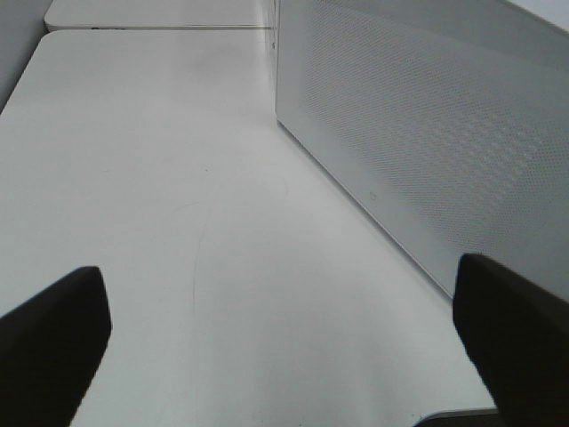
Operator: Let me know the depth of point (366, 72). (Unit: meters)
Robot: 0.366
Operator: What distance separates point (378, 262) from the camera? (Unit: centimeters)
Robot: 42.4
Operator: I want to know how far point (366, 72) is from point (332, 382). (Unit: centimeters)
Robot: 25.3
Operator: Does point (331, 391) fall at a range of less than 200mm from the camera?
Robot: no
